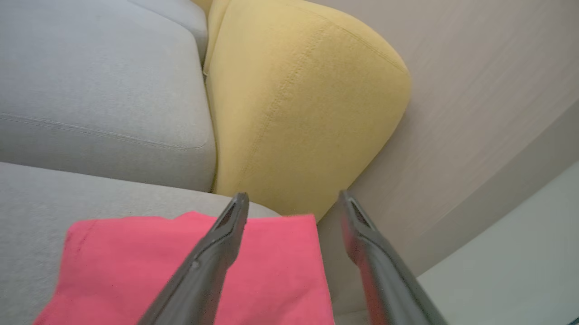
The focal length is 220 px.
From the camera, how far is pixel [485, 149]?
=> Looks like 35.2 centimeters.
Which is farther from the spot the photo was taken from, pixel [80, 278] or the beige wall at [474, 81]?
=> I'd go with the beige wall at [474, 81].
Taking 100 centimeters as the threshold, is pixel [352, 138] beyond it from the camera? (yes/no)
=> No
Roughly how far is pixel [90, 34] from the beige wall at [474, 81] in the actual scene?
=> Estimated: 88.8 centimeters.
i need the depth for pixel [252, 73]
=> Close to 43.9 centimeters.
